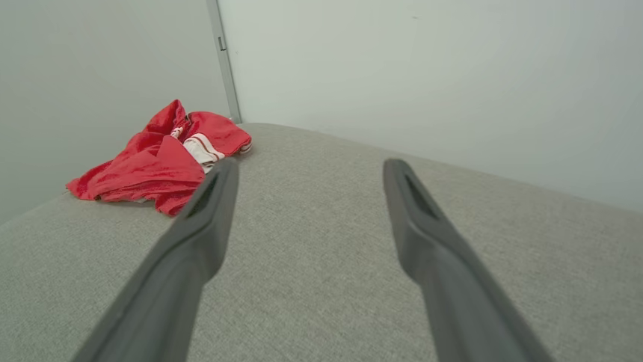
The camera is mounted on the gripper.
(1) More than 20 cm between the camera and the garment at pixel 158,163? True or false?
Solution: true
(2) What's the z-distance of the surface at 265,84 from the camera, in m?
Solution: 0.902 m
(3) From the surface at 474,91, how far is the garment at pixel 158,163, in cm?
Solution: 47.7 cm
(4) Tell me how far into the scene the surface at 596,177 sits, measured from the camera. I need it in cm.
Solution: 51.8 cm
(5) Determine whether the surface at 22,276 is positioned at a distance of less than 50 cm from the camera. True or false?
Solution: true
